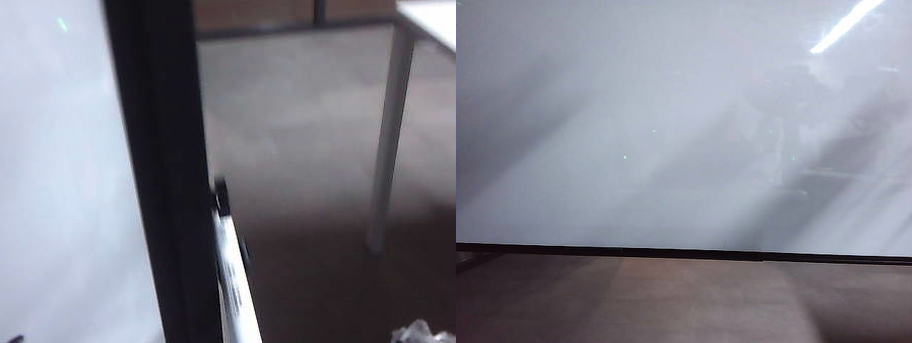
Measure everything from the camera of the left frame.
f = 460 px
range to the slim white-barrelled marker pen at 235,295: 10 inches
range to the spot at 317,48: 117 inches
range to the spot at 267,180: 72 inches
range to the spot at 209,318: 11 inches
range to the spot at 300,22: 120 inches
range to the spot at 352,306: 52 inches
